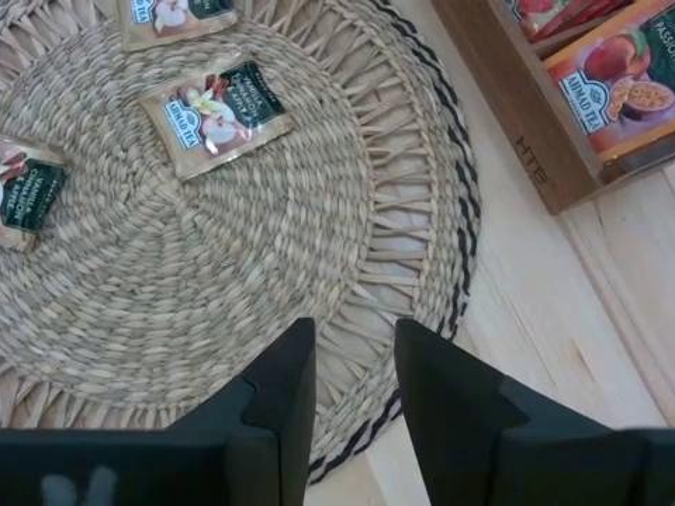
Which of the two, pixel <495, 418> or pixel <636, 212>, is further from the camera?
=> pixel <636, 212>
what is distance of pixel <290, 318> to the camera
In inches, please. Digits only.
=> 9.9
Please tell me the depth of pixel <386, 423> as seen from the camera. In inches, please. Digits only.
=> 9.5
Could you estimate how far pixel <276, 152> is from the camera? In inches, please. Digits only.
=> 10.9
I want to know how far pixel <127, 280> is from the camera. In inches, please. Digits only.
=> 10.0
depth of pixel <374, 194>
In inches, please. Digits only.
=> 10.7
